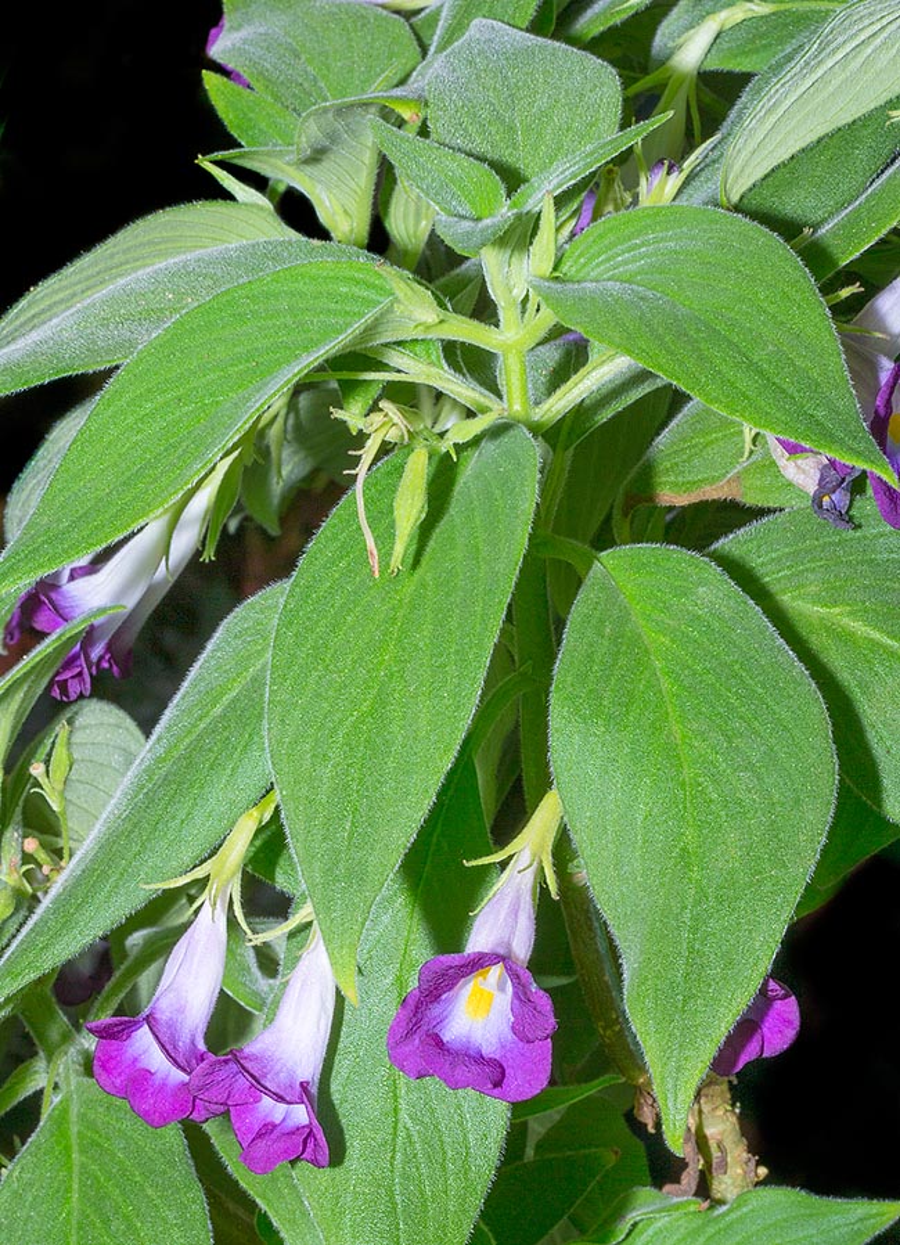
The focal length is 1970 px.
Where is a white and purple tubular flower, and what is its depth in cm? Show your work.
Pixel: (482, 1004)
Edges: (457, 1087), (526, 849)
Apparent size = √((526 − 457)² + (1087 − 849)²) = 248 px
Physical size ≈ 4.3 cm
Distance from the camera = focal length × physical size ÷ apparent size = 1970 × 4.3 ÷ 248 = 34.2 cm
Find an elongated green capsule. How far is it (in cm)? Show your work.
Pixel: (409, 504)
Edges: (395, 574), (421, 446)
Apparent size = √((421 − 395)² + (574 − 446)²) = 131 px
Physical size ≈ 2.1 cm
Distance from the camera = focal length × physical size ÷ apparent size = 1970 × 2.1 ÷ 131 = 31.6 cm
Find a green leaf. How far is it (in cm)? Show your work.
Pixel: (688, 795)
Edges: (672, 550), (680, 1140)
Apparent size = √((680 − 672)² + (1140 − 550)²) = 590 px
Physical size ≈ 9.3 cm
Distance from the camera = focal length × physical size ÷ apparent size = 1970 × 9.3 ÷ 590 = 31.1 cm
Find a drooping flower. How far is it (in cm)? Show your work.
Pixel: (279, 1072)
Edges: (251, 1169), (317, 934)
Apparent size = √((317 − 251)² + (1169 − 934)²) = 244 px
Physical size ≈ 4.3 cm
Distance from the camera = focal length × physical size ÷ apparent size = 1970 × 4.3 ÷ 244 = 34.7 cm
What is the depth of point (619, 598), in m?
0.34
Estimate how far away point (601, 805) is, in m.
0.31
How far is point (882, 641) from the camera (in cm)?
35.5
